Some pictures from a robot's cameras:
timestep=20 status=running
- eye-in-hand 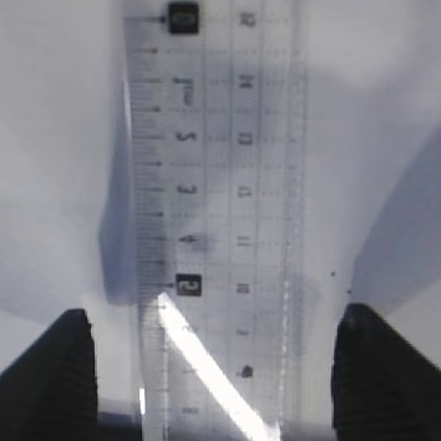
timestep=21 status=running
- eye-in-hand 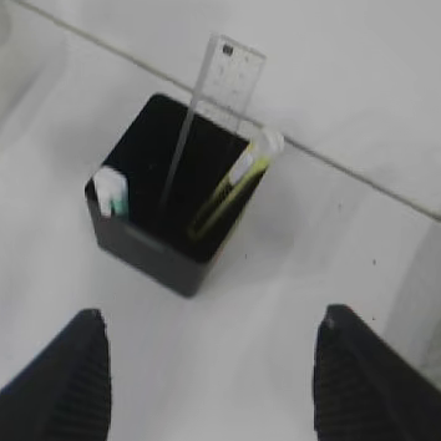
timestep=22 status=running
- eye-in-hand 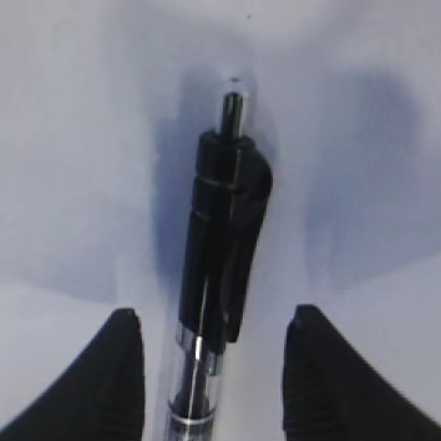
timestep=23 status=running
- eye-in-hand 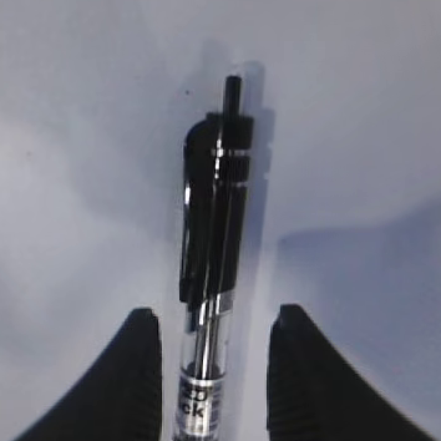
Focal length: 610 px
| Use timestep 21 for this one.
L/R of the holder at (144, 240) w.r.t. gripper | left |
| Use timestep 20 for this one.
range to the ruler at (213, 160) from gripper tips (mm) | 33 |
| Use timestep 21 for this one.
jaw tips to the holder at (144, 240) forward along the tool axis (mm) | 186 |
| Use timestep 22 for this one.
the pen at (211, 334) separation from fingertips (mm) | 13 |
